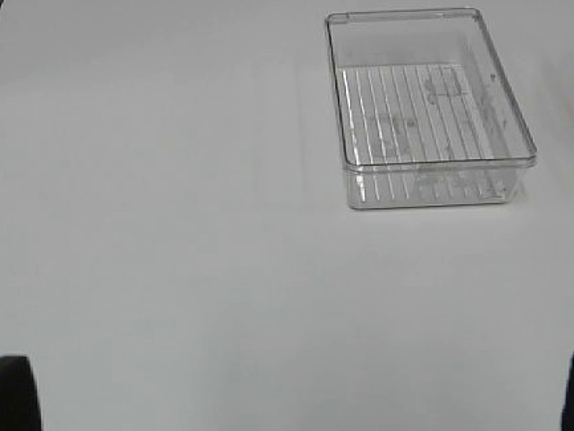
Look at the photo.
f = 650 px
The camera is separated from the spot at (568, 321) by 414 millimetres.
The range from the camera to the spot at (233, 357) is 400 millimetres.
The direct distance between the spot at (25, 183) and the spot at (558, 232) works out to 396 millimetres.
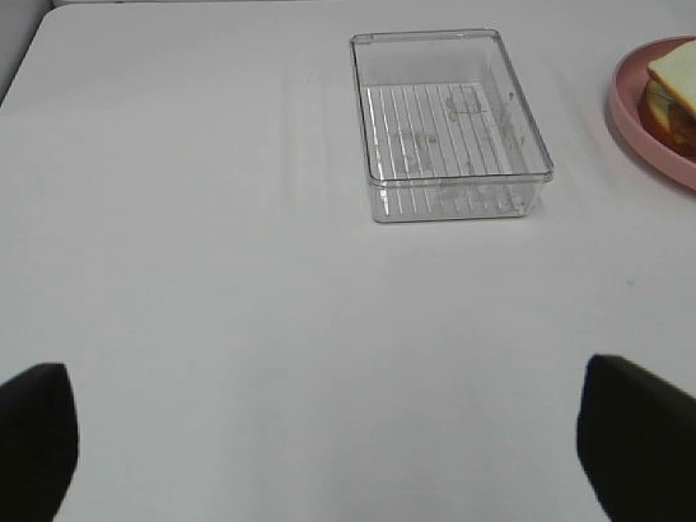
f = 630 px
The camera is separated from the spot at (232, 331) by 417 millimetres.
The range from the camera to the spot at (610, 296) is 446 millimetres.
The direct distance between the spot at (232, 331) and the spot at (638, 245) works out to 303 millimetres.
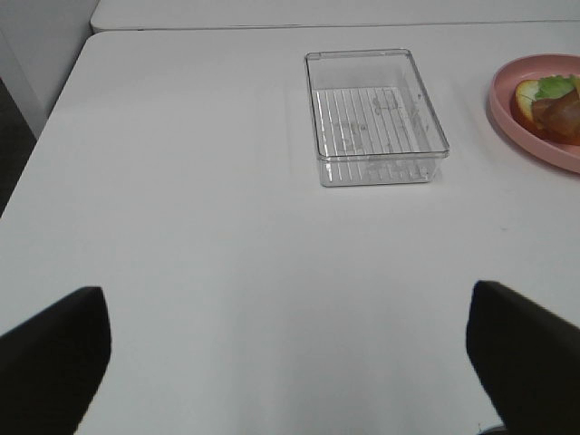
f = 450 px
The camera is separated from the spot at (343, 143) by 528 millimetres.
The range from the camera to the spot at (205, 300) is 393 millimetres.
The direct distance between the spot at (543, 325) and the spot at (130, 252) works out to 391 millimetres.
